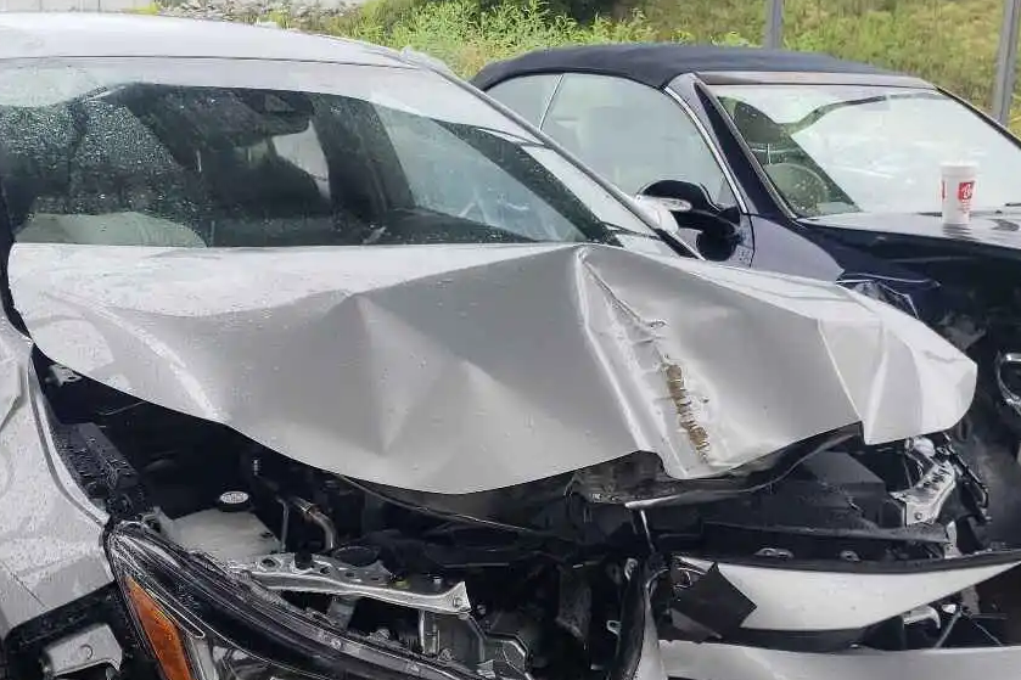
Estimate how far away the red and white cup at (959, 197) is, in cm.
437.1
